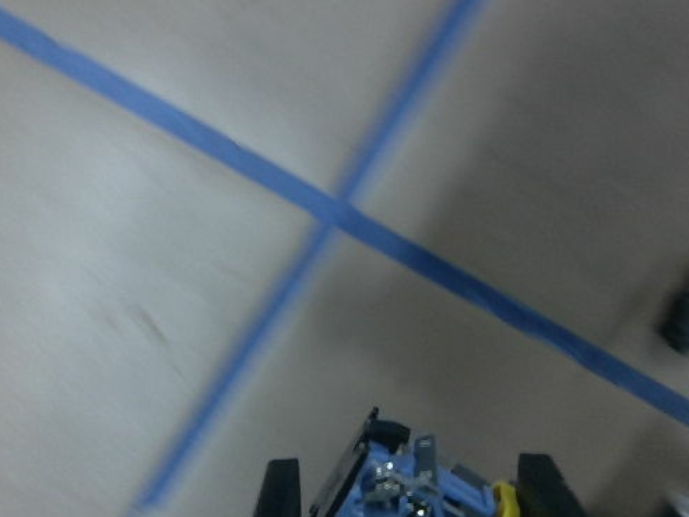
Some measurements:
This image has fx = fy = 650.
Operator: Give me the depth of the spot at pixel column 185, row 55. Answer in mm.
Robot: 236 mm
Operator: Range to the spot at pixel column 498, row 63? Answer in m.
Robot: 0.238 m
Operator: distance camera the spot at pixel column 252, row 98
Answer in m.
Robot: 0.239 m
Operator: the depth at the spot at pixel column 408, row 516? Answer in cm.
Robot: 13.3 cm
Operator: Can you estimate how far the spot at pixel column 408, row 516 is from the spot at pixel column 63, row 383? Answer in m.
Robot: 0.183 m
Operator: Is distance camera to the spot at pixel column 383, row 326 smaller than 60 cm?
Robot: yep
